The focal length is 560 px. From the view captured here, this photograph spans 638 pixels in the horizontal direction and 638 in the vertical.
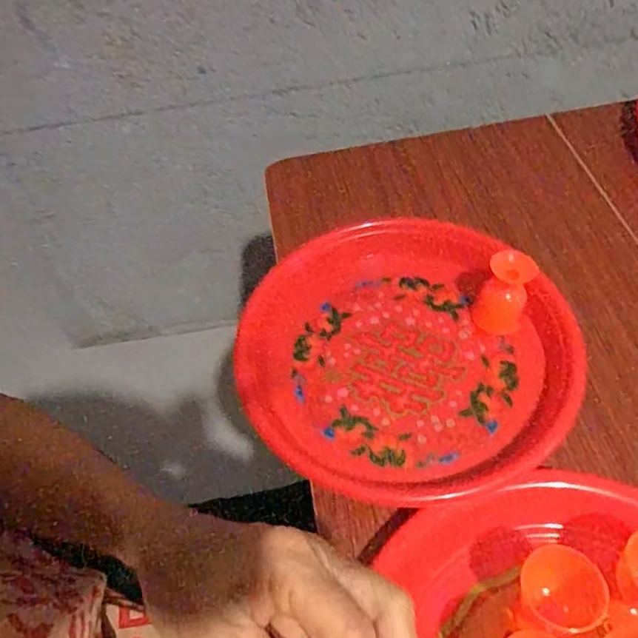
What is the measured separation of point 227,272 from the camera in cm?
105.4

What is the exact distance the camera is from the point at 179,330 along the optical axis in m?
1.147

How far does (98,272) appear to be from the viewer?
0.989 metres

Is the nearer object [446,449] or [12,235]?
[446,449]

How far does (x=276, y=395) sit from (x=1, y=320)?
83.6cm

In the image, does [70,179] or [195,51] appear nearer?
[195,51]

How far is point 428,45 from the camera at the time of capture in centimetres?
76.2

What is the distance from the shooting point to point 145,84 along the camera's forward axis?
75.2 centimetres

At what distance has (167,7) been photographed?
2.221 ft

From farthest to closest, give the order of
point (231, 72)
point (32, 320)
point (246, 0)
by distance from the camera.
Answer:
point (32, 320)
point (231, 72)
point (246, 0)

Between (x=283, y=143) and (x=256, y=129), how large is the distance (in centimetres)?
4.7

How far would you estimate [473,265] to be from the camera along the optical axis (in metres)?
0.487

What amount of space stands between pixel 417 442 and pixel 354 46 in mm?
567

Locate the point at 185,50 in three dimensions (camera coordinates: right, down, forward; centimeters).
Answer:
(-17.2, -34.6, 72.2)

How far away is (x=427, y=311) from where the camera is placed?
1.562 ft

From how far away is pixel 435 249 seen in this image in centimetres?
50.0

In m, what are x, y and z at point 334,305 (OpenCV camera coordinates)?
(0.014, -0.012, 0.489)

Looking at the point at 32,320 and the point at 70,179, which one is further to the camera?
the point at 32,320

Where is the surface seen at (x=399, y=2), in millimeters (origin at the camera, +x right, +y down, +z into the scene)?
(102, -401, 709)

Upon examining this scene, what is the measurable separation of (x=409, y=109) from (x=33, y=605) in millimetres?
760

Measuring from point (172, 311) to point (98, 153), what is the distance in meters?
0.367

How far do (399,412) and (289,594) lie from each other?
224mm

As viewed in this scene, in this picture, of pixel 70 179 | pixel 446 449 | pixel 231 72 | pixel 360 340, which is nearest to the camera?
pixel 446 449
